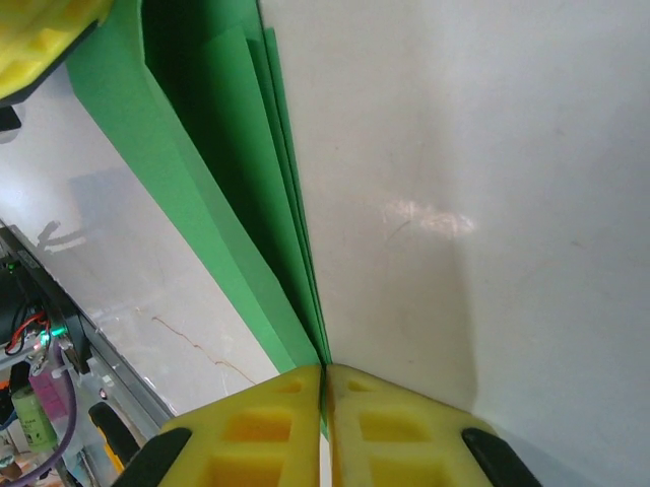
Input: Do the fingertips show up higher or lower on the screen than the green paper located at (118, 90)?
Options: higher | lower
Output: lower
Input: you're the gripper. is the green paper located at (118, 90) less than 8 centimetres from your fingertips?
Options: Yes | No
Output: No
